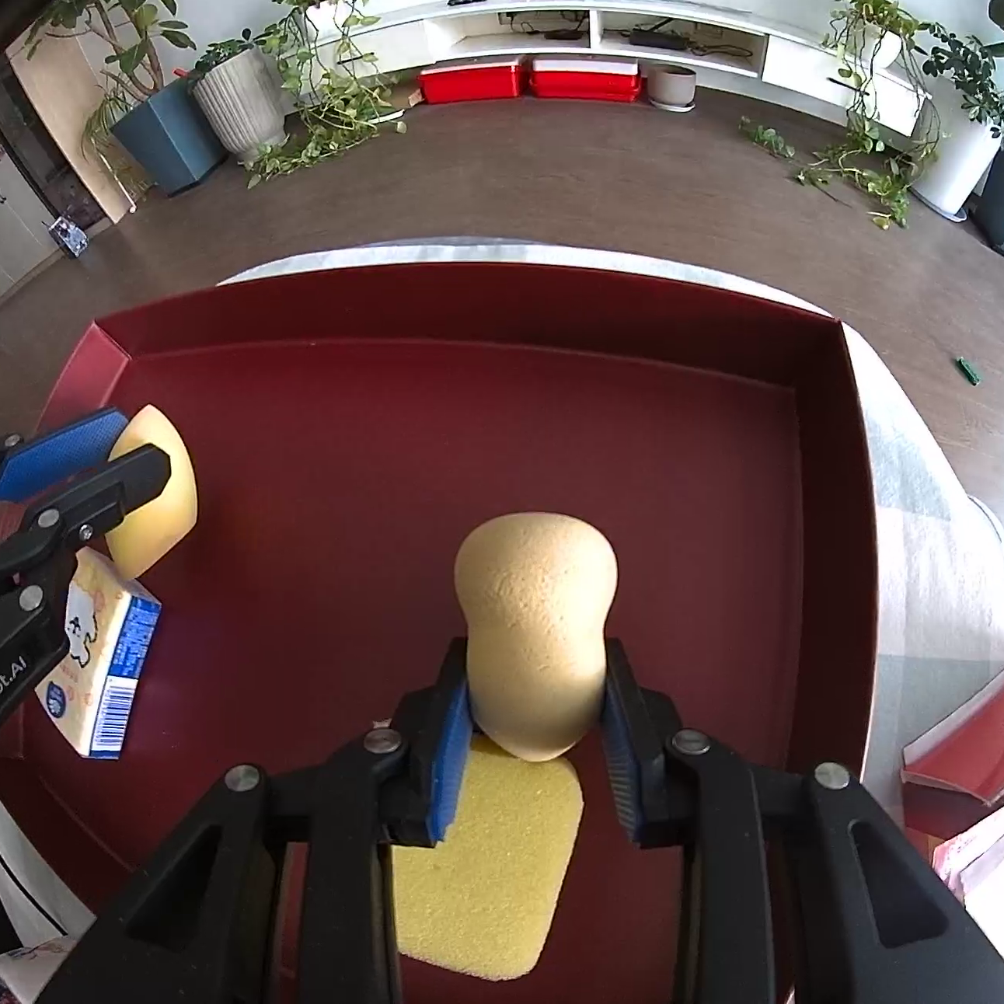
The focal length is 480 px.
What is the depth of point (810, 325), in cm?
12.1
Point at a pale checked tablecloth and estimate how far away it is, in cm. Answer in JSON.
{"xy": [922, 492], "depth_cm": 14.0}
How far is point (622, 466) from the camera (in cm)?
14.9
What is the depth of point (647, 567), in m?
0.138
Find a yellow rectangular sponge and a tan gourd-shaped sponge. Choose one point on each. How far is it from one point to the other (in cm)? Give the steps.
Yellow rectangular sponge: at (486, 865), depth ≈ 9.3 cm
Tan gourd-shaped sponge: at (537, 601), depth ≈ 9.9 cm
Gap in the image plane ≈ 6.5 cm
Depth gap = 9.9 - 9.3 = 0.6 cm
Straight-line distance = sqrt(gap in the image plane^2 + depth gap^2) = sqrt(6.5^2 + 0.6^2) = 6.5 cm
